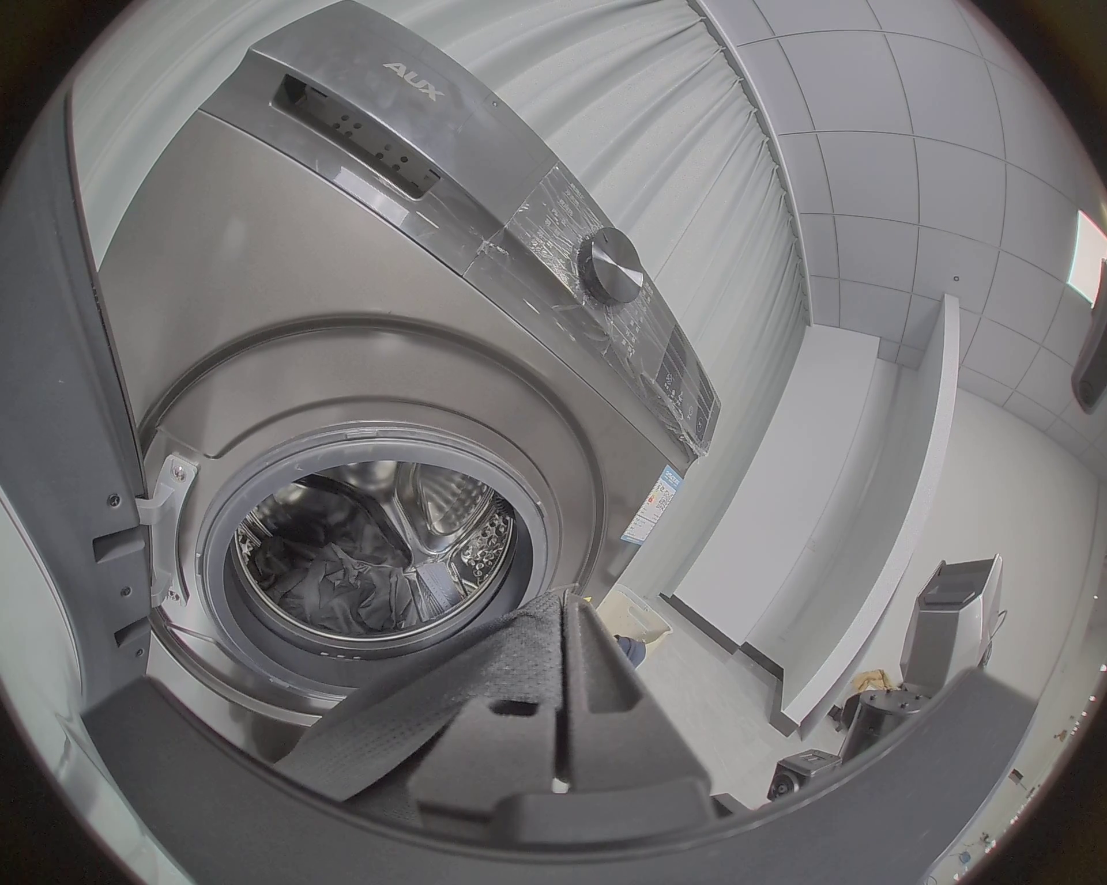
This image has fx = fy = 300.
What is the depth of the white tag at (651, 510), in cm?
40.1
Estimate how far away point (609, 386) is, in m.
0.254
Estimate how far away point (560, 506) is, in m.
0.295
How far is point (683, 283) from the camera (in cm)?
103.2
